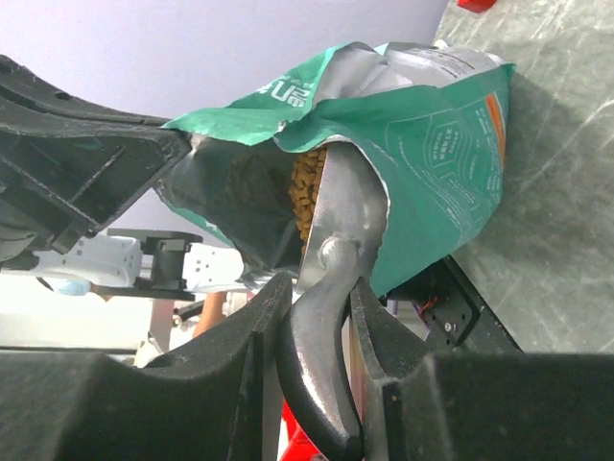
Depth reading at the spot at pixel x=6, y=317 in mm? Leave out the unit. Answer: 2681
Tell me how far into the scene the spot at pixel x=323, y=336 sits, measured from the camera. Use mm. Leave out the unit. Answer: 105
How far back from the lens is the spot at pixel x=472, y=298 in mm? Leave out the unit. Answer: 451
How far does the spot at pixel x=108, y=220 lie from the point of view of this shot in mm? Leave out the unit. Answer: 256
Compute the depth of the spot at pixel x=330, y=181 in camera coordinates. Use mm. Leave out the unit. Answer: 171
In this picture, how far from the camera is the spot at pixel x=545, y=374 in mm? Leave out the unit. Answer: 31
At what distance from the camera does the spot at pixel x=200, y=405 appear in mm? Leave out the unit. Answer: 51
